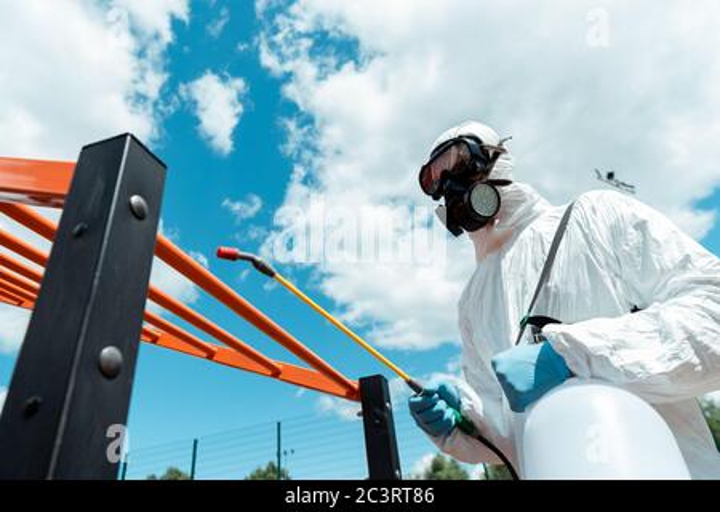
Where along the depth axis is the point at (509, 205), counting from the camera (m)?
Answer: 1.40 m.
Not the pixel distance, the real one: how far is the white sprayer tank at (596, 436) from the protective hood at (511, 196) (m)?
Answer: 0.66 m.
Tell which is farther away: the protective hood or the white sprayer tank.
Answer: The protective hood.
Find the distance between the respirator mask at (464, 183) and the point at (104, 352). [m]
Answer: 0.94 m.
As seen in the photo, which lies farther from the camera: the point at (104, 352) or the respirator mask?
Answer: The respirator mask.
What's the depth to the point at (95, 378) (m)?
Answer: 0.71 m.
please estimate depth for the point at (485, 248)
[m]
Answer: 1.45 m.
